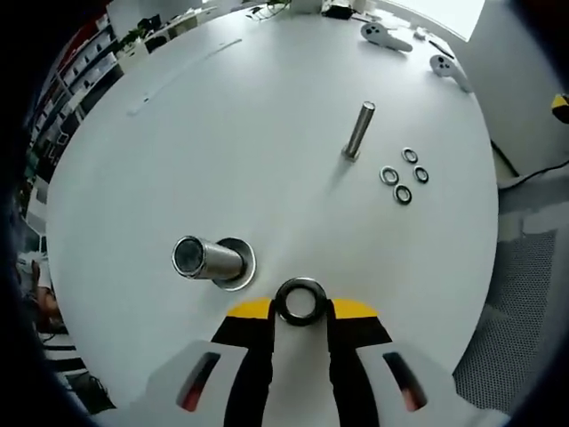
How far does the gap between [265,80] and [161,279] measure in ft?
0.841

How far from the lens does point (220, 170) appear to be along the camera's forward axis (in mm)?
154

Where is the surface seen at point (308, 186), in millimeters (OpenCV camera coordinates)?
(8, -24, 149)

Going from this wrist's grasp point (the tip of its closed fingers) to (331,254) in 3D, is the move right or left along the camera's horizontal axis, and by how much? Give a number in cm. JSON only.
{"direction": "right", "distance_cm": 2.6}

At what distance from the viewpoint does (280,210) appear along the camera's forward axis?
0.143 metres

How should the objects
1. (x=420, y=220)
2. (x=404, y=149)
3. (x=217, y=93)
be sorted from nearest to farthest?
1. (x=420, y=220)
2. (x=404, y=149)
3. (x=217, y=93)

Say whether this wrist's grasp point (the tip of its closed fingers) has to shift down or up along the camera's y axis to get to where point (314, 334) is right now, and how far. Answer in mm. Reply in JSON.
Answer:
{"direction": "down", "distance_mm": 32}

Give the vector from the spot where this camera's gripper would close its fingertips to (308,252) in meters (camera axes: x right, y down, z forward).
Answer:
(0.010, -0.025, 0.009)

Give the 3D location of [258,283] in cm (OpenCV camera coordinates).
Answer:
(-2.8, 4.7, 12.6)

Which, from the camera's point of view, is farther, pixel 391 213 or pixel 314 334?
pixel 391 213

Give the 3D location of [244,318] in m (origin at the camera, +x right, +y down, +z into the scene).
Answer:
(-0.026, 0.049, 0.079)

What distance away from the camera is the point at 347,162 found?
0.156m

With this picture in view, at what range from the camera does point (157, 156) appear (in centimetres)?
16.3

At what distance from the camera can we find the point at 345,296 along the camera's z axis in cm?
12.3

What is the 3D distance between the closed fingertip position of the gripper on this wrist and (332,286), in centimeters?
2.6

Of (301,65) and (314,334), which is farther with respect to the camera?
(301,65)

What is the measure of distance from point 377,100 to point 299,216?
0.590 ft

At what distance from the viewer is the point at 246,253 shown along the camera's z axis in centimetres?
12.1

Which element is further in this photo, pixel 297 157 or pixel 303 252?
pixel 297 157

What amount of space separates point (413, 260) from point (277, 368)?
13.6 centimetres

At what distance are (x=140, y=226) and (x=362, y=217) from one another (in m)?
0.207

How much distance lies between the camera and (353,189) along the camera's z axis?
0.148 metres

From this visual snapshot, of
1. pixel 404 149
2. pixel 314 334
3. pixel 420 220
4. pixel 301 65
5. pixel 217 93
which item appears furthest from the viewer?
pixel 301 65

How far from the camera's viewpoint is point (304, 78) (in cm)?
19.9

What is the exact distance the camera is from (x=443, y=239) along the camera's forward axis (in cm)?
13.5

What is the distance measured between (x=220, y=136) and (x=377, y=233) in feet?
0.561

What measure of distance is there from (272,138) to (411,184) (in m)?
0.136
